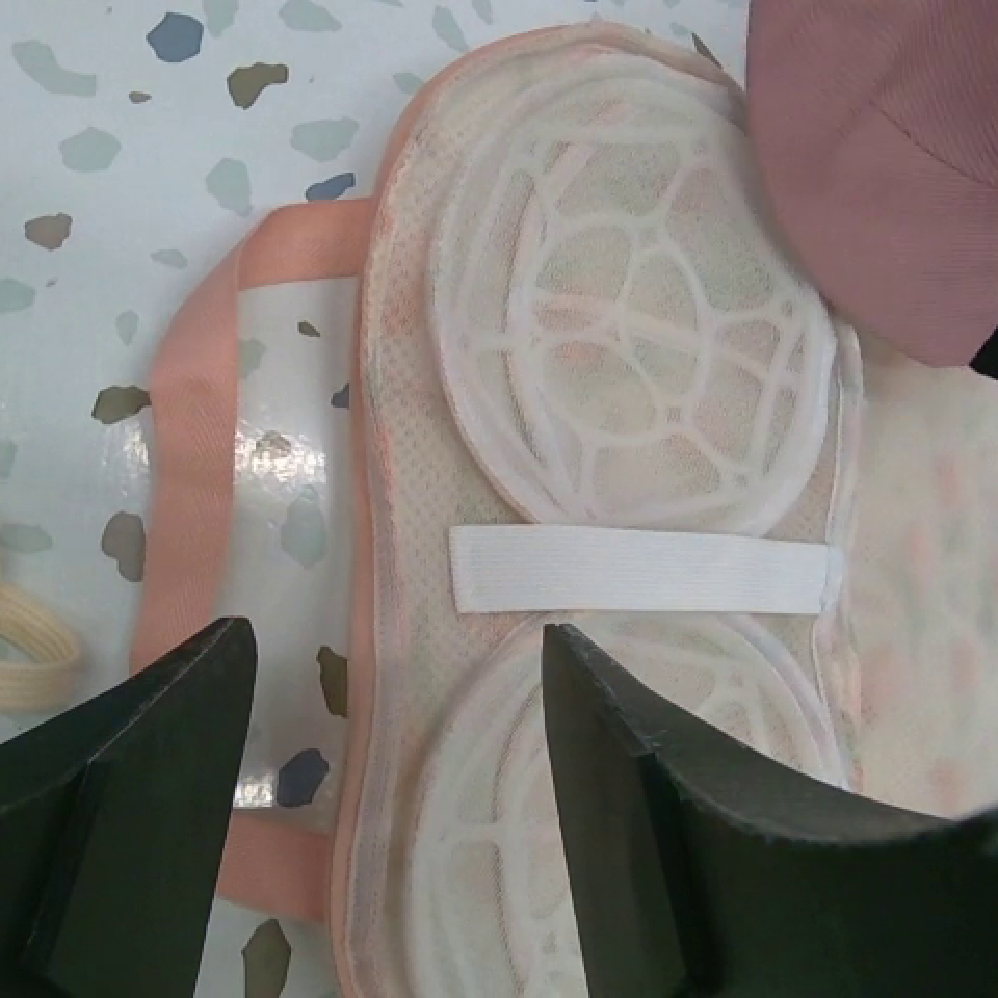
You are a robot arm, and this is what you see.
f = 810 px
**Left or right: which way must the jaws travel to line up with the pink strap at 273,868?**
left

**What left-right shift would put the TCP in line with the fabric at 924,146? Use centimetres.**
right by 15

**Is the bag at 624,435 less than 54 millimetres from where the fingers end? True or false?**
false

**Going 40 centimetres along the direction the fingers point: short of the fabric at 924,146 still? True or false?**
false

